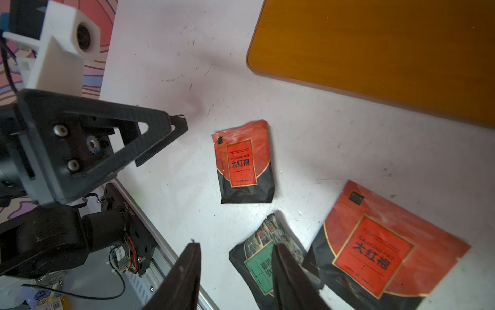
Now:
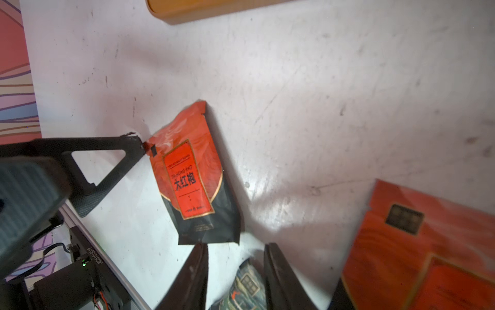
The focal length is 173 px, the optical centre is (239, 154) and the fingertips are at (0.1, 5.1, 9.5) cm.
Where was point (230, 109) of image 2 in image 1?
[281, 129]
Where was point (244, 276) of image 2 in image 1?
[269, 222]
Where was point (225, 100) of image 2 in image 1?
[279, 124]
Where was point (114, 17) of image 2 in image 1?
[212, 52]
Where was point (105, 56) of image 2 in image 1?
[195, 71]
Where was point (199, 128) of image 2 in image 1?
[260, 134]
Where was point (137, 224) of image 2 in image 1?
[183, 187]
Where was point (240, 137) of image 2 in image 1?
[283, 145]
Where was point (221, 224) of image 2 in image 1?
[259, 192]
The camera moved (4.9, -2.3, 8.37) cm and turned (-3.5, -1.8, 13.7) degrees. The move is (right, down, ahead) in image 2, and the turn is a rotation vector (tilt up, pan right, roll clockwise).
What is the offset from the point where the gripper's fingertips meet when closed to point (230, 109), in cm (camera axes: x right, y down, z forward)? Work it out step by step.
Same point in image 1: (281, 129)
Lens distortion: small
Corrected for the turn = (281, 129) rotated by (3.5, 1.8, -13.7) degrees = (279, 108)
Shift in x = 279 - 230 = 49 px
Pixels from centre = 279 - 239 = 40 px
Depth = (focal length * move right - pixels from centre * move ahead) / shift = (173 * 4.9 - 40 * 8.37) / 49 = (847.7 - 334.8) / 49 = 512.9 / 49 = 10.5 cm
Right of the camera = (x - centre x) * depth / focal length = (230 - 239) * 10.5 / 173 = -0.5 cm
Down from the camera = (y - centre y) * depth / focal length = (109 - 154) * 10.5 / 173 = -2.7 cm
From the fingertips = (right, down, depth) - fingertips = (-0.5, -2.7, 10.5) - (0.1, 5.1, 9.5) = (-0.6, -7.8, 1.0) cm
Would the fingertips close on that exact spot? no
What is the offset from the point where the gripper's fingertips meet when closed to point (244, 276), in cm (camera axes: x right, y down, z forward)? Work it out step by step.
Same point in image 1: (269, 222)
Lens distortion: small
Corrected for the turn = (269, 222) rotated by (3.5, 1.8, -13.7) degrees = (288, 201)
Shift in y = 201 - 276 = -75 px
Pixels from centre = 201 - 154 = 47 px
Depth = (focal length * move down - pixels from centre * move ahead) / shift = (173 * (-2.3) - 47 * 8.37) / (-75) = (-397.9 - 393.39) / (-75) = -791.29 / (-75) = 10.6 cm
Right of the camera ≈ 0.3 cm
Down from the camera ≈ 7.0 cm
From the fingertips = (right, down, depth) - fingertips = (0.3, 7.0, 10.6) - (0.1, 5.1, 9.5) = (0.2, 1.9, 1.1) cm
Would the fingertips close on that exact spot? no
